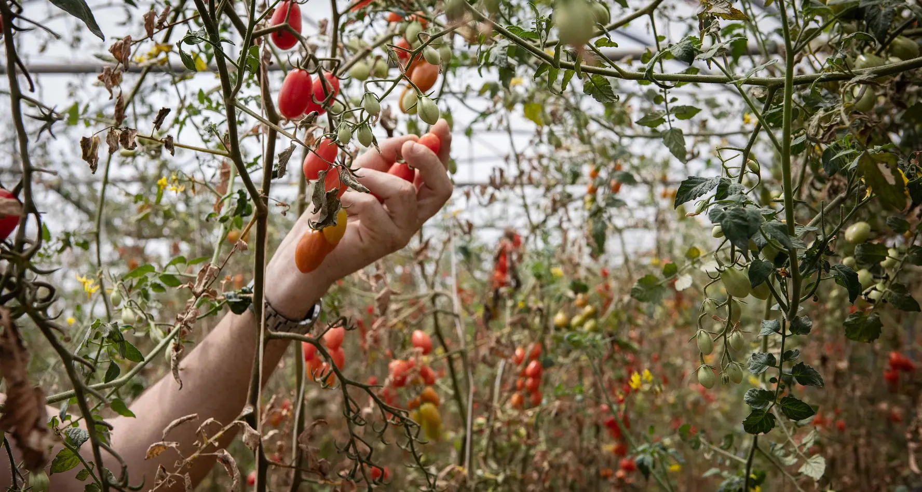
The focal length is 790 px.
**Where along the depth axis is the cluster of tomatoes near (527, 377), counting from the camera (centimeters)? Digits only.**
128.1

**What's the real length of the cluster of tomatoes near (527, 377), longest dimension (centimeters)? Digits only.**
10.4

